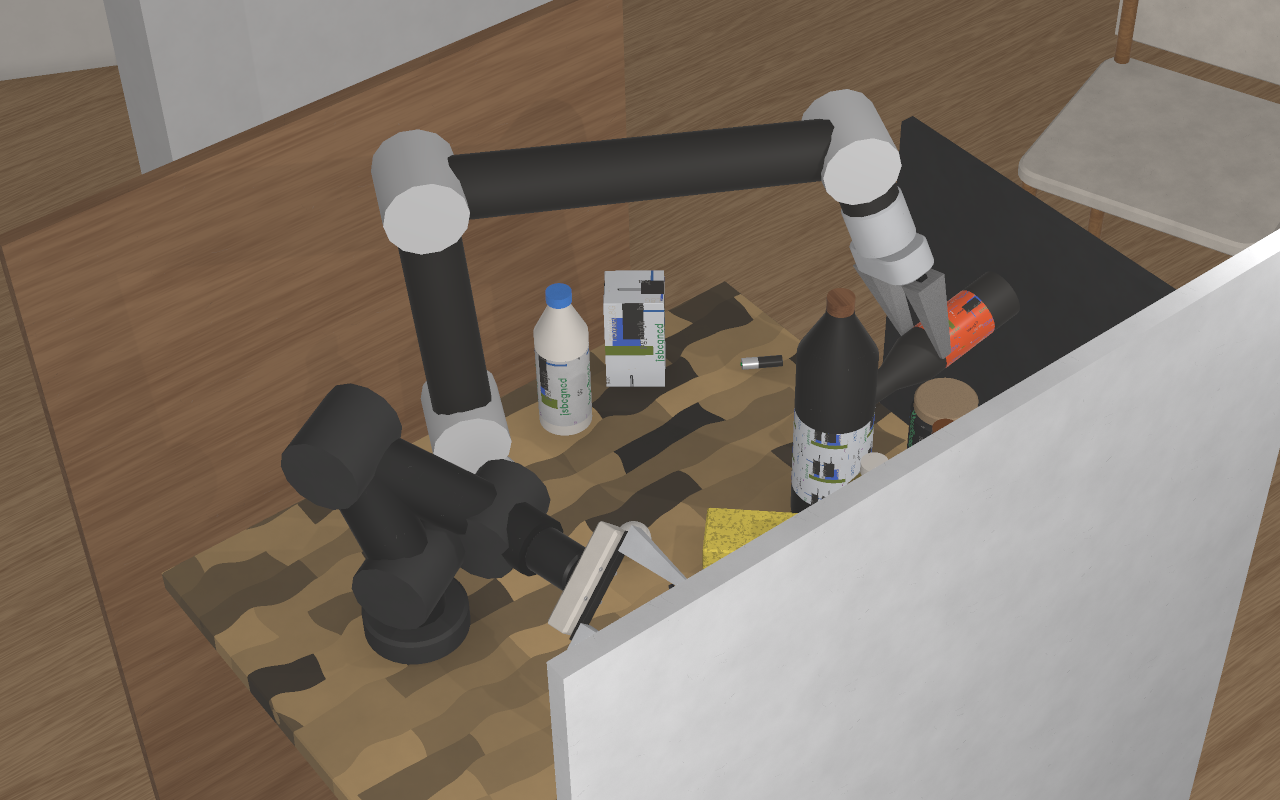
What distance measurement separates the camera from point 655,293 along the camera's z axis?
98.54 inches

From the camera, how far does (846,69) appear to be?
15.301ft

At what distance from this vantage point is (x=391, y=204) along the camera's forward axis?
2.080m

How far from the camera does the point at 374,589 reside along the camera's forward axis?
2.209 meters

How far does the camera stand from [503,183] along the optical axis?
213.1 centimetres

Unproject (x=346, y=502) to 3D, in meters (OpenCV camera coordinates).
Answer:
(-0.294, 0.103, 2.131)

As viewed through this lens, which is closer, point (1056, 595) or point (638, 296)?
point (1056, 595)

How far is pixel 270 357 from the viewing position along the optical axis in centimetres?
260.6

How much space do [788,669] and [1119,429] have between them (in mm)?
369

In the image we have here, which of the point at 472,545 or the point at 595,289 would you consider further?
the point at 595,289

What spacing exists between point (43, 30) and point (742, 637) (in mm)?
3479

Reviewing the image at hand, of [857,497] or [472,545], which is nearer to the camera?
[857,497]

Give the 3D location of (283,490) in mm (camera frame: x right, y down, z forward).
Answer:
(-462, 117, 2750)

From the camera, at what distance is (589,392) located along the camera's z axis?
2.503m

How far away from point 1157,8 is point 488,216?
6.519 feet

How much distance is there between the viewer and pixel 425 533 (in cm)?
222.1

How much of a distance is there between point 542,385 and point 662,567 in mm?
399
